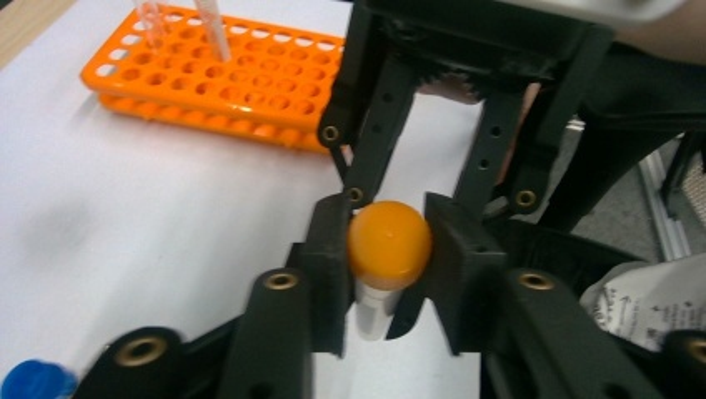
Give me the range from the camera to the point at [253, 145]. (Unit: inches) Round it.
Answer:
Roughly 14 inches
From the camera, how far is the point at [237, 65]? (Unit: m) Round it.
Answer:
Roughly 0.33 meters
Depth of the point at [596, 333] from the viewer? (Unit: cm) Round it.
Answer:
Roughly 6 centimeters
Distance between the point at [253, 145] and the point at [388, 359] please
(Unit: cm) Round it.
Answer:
Roughly 22 centimeters
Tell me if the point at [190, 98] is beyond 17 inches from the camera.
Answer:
No
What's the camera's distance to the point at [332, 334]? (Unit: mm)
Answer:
Roughly 78 millimeters
